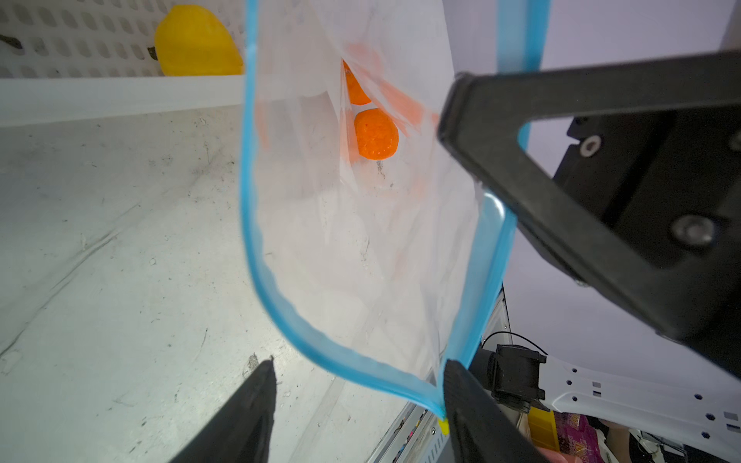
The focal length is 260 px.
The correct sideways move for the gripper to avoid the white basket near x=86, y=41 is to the right.
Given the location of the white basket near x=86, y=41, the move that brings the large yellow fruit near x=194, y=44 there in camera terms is 7.0 centimeters left, 0.2 centimeters up and 0.1 centimeters back.
